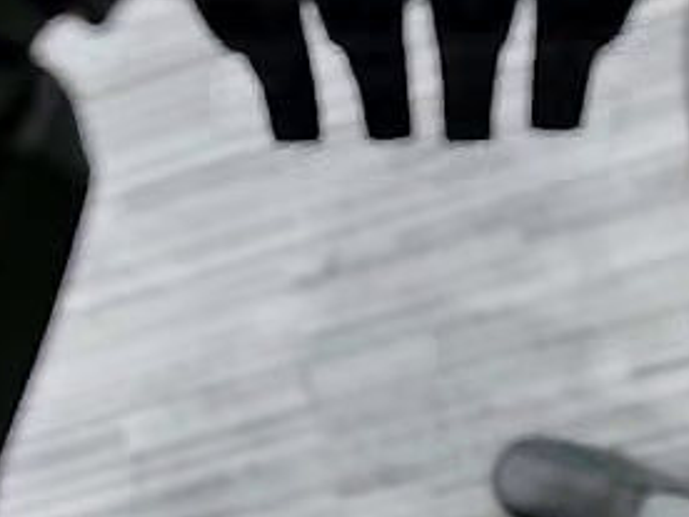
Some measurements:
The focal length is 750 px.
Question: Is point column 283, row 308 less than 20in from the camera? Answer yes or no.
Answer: No

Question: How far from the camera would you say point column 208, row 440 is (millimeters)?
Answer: 722mm

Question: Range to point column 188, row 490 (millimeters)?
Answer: 726mm

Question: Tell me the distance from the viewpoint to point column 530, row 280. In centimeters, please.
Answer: 63.9cm

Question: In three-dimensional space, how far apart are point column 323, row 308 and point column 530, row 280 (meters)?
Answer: 0.187m

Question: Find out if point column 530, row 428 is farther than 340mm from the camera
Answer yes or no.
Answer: Yes

